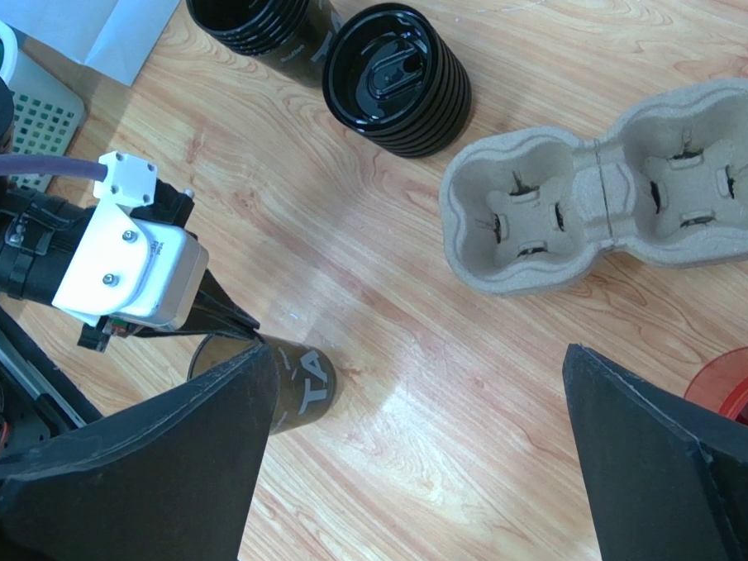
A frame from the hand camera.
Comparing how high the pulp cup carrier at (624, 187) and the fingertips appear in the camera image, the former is higher.
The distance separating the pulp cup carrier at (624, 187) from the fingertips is 22.9 centimetres.
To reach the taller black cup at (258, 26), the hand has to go left.
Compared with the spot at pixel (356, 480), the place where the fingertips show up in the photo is higher.
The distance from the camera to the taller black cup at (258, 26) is 37.2 centimetres.
